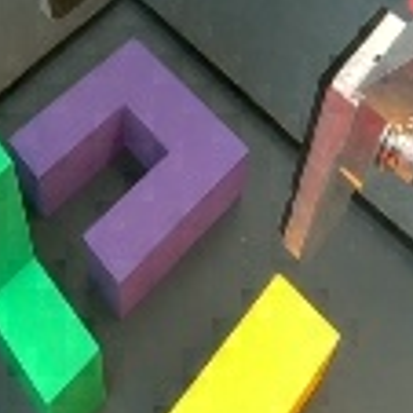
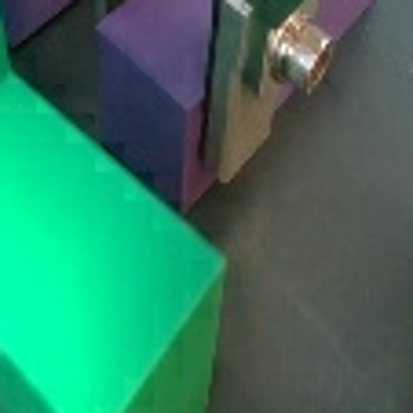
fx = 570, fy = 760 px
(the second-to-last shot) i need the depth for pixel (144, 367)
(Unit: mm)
roughly 301mm
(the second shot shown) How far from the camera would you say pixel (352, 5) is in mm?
roughly 184mm
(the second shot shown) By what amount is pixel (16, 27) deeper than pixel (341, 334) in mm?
roughly 41mm
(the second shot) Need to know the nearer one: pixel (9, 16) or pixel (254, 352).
pixel (254, 352)
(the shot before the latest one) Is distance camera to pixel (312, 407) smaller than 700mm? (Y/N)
Y
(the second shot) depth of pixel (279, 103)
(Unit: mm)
roughly 164mm
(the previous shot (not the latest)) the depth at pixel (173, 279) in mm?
roughly 326mm
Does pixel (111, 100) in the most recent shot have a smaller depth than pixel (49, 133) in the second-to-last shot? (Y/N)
Y
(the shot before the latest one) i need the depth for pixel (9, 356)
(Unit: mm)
roughly 267mm
